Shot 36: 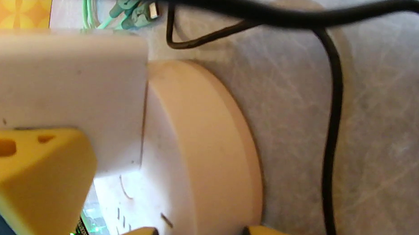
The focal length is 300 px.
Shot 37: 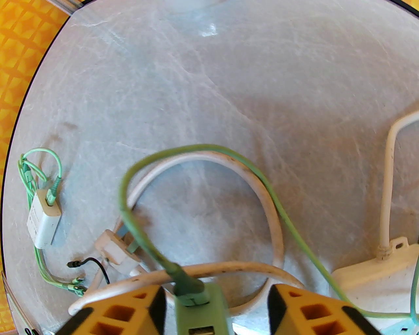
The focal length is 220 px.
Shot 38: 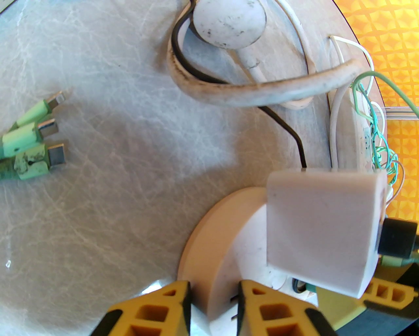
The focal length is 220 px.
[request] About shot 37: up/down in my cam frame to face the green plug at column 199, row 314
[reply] down
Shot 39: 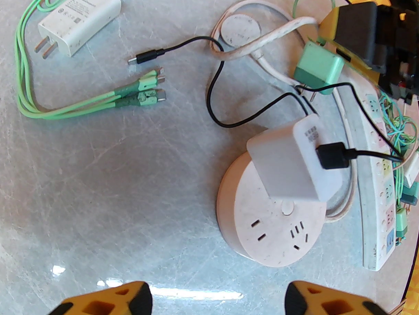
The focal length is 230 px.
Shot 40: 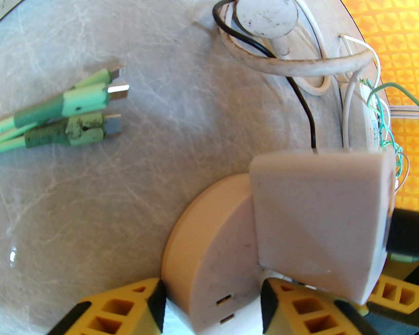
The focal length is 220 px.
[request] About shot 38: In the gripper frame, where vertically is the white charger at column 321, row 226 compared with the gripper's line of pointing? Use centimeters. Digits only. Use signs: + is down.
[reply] -3.1
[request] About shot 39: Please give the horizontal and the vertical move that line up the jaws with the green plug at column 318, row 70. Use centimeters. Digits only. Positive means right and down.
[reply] [11.5, -8.5]
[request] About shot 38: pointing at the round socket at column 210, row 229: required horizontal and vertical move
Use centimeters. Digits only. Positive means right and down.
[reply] [0.7, -1.8]
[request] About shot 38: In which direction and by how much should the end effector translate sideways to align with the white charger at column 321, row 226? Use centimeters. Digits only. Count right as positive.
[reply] 4.9
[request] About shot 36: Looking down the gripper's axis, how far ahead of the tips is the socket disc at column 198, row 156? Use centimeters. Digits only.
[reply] 0.9
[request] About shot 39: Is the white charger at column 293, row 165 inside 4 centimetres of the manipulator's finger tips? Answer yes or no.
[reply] No.
